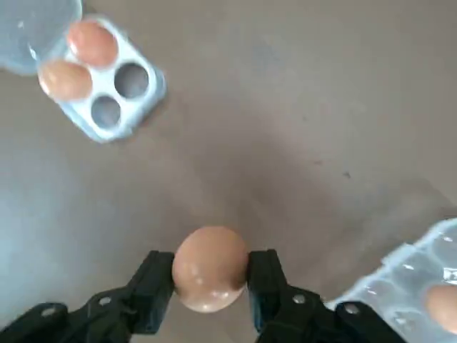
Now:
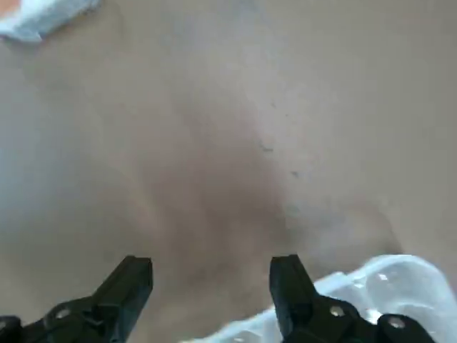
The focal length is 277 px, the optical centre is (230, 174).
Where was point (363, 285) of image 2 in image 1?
[429, 250]
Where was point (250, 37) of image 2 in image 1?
[280, 82]
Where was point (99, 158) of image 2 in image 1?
[193, 203]
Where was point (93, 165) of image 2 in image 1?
[189, 210]
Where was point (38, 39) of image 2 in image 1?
[131, 134]
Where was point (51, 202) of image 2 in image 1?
[166, 244]
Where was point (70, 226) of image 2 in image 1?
hidden
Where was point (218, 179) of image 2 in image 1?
[285, 195]
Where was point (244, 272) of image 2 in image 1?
[326, 261]
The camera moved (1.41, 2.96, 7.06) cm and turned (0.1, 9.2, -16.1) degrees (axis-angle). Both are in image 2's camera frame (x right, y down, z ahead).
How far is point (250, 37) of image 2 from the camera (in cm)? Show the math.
Same point in image 1: (280, 82)
Lens distortion: small
With the camera's turn undone = (280, 82) rotated by (-0.1, -9.2, 16.1) degrees = (258, 96)
Disparity in y = 96 - 37 = 59 px
Pixels from centre = 96 - 174 = -78 px
Depth = (focal length × move down - pixels from centre × move ahead) / disparity = (277 × 2.96 - (-78) × 7.06) / 59 = (819.92 - (-550.68)) / 59 = 1370.6 / 59 = 23.2 cm
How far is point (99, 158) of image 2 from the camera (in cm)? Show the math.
Same point in image 1: (193, 203)
Lens distortion: small
With the camera's turn undone = (193, 203) rotated by (-0.1, -9.2, 16.1) degrees = (140, 186)
Disparity in x = 140 - 99 = 41 px
Pixels from centre = 140 - 230 = -90 px
Depth = (focal length × move right - pixels from centre × move ahead) / disparity = (277 × 1.41 - (-90) × 7.06) / 41 = (390.57 - (-635.4)) / 41 = 1025.97 / 41 = 25.0 cm
